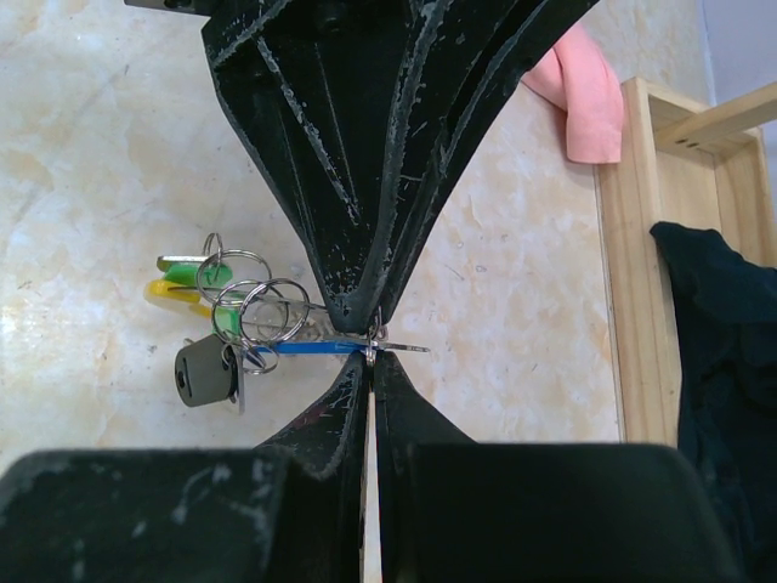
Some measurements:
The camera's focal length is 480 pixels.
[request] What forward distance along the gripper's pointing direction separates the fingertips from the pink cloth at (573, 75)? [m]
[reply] around 0.315 metres
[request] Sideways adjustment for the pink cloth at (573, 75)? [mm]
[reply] 160 millimetres right
